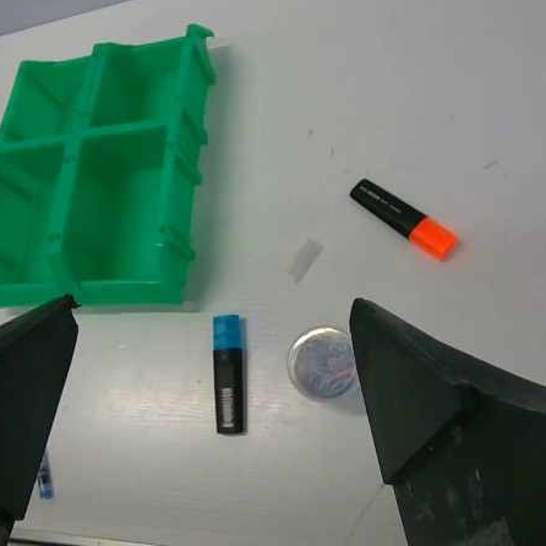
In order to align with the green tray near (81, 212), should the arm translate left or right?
left

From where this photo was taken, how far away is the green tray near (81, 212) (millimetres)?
496 millimeters

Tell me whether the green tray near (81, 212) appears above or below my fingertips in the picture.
above

